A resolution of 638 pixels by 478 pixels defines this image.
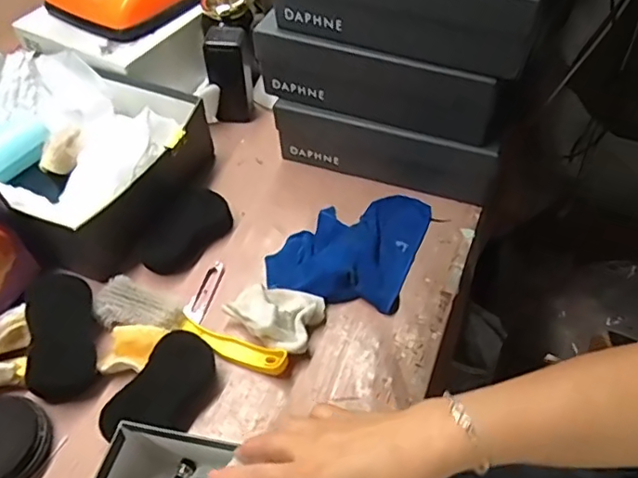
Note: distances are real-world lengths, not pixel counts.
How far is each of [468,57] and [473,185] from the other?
0.17m

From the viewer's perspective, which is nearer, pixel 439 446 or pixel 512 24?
pixel 439 446

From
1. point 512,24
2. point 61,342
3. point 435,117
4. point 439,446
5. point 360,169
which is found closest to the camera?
point 439,446

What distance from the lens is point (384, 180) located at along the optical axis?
2.519ft

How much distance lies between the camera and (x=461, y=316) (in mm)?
738

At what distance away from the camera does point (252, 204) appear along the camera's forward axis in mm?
754

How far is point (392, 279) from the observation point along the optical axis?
0.66 m

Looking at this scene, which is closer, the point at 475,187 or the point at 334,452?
the point at 334,452

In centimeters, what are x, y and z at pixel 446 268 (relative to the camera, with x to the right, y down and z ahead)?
(15.5, 3.6, 67.3)

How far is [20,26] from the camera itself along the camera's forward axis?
0.85 meters

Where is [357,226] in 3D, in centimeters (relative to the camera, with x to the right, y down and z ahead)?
(4.9, -1.6, 71.1)

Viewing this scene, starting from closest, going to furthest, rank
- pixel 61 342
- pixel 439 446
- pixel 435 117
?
pixel 439 446, pixel 61 342, pixel 435 117

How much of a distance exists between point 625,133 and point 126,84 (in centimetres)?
86.4

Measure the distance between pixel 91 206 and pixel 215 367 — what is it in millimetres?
223

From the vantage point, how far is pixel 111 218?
0.67 m

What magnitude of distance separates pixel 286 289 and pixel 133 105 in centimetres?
35.9

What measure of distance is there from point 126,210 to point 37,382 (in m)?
0.21

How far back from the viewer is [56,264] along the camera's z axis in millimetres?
684

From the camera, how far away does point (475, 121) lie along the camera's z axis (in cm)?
64.3

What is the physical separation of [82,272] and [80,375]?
5.68 inches

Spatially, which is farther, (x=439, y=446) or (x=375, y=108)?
(x=375, y=108)

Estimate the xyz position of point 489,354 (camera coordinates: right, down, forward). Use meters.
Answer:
(0.243, 0.163, 0.778)

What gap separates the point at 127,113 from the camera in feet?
2.65
